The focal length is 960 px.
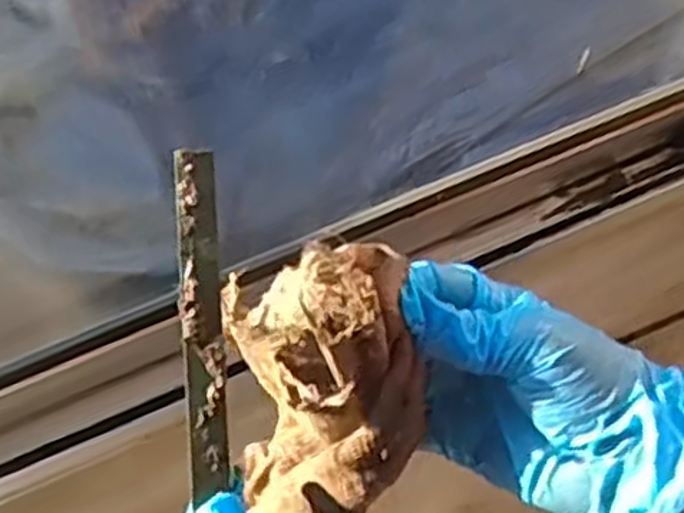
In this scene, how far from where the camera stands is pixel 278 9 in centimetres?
131.0

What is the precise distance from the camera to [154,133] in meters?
1.36

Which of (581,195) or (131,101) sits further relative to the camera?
(131,101)

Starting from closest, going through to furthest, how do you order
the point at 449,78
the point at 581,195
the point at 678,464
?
the point at 678,464
the point at 581,195
the point at 449,78

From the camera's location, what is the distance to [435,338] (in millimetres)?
359

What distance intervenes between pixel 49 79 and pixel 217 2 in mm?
310

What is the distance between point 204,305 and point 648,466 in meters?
0.17

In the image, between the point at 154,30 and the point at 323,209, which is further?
the point at 154,30

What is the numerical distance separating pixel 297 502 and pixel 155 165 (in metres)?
1.01

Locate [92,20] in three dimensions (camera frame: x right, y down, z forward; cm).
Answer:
(-38.5, -36.5, 147.0)

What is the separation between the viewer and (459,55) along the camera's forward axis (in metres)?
1.19

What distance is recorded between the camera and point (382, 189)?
3.917ft

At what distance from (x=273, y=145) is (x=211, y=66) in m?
0.16

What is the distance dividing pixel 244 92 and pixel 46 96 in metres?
0.36

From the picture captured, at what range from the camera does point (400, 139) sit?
118.2cm

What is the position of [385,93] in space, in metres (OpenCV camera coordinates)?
(0.055, -0.207, 1.210)

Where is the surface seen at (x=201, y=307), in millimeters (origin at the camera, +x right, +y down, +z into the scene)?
(-54, 19, 370)

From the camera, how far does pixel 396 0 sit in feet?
4.07

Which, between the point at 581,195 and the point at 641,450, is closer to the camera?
the point at 641,450

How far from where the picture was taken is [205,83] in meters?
1.35

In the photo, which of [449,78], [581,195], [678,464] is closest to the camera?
[678,464]

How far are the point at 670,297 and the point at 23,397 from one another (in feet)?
2.74

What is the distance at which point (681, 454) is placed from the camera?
1.142 feet
